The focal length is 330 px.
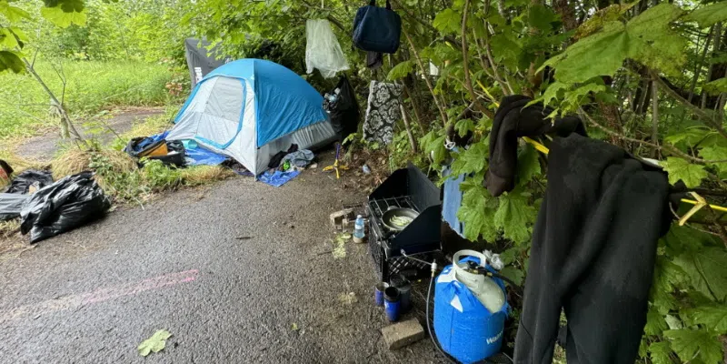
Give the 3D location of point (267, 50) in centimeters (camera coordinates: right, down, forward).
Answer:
(-179, -245, 610)

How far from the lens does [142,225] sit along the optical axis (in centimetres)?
361

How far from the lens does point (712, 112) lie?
121 cm

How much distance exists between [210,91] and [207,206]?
2111 mm

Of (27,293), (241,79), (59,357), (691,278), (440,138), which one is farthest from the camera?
(241,79)

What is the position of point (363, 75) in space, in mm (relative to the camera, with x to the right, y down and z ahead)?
(6, -1513, 4625)

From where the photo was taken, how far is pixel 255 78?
474cm

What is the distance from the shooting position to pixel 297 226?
11.4 ft

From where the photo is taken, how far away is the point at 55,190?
137 inches

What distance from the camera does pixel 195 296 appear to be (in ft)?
8.44

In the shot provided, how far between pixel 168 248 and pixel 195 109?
291cm

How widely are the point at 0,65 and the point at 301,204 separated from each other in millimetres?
2788

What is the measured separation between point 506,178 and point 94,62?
15.1 m

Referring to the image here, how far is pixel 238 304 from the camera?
8.13 feet

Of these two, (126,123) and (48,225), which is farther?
(126,123)

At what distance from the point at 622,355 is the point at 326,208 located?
3.21 m

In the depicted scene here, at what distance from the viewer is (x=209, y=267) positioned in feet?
9.54

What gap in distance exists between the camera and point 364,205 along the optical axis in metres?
3.76

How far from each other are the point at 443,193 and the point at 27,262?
12.7 feet

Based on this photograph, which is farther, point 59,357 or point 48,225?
point 48,225

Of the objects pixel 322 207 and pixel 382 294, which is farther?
pixel 322 207

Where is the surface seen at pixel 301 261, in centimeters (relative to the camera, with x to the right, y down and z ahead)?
(-56, 71, 293)

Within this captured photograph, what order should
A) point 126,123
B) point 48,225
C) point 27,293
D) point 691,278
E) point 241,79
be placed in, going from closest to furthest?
point 691,278
point 27,293
point 48,225
point 241,79
point 126,123
